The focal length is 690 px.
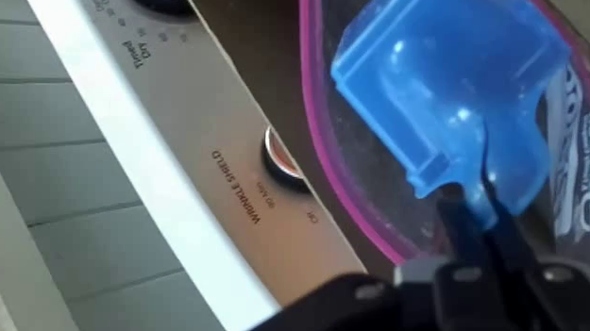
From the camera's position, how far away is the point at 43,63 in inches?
31.00

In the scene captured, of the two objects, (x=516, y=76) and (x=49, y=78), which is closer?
(x=516, y=76)

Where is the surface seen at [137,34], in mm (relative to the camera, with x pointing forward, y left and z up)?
(436, 97, 81)

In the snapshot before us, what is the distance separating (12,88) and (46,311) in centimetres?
29.4

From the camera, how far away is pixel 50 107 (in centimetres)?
75.3

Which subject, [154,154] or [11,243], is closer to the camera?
[154,154]

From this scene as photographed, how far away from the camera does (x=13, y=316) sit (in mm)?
522

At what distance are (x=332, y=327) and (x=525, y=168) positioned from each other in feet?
0.22

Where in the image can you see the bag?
[311,60]

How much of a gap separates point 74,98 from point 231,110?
1.364 feet

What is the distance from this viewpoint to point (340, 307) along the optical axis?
11.5 cm

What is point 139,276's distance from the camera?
0.68 metres

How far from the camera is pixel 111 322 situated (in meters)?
0.63

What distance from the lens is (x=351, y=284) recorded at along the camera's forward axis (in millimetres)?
121

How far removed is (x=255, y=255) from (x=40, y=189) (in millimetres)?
370

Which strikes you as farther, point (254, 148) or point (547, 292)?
point (254, 148)

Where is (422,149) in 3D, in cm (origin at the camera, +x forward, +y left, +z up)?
(15.8, -2.9, 0.4)

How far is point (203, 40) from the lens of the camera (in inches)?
17.35
